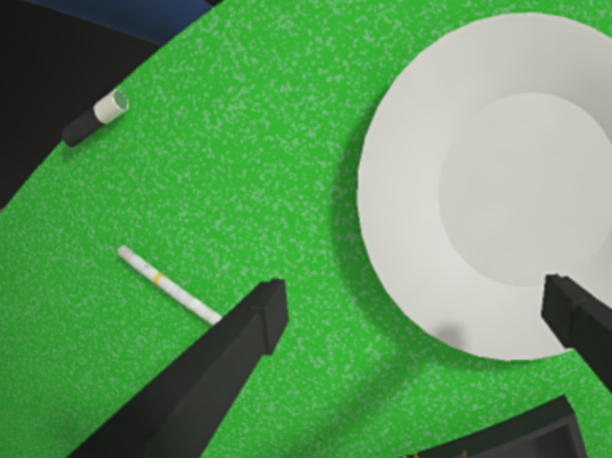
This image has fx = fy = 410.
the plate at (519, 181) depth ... 182 millimeters
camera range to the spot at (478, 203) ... 190 millimeters
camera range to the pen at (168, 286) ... 238 millimeters
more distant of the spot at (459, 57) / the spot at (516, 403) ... the spot at (516, 403)
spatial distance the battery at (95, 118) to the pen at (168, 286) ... 109 millimeters
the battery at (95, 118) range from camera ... 220 millimeters
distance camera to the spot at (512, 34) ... 159 millimeters
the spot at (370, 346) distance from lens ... 224 millimeters
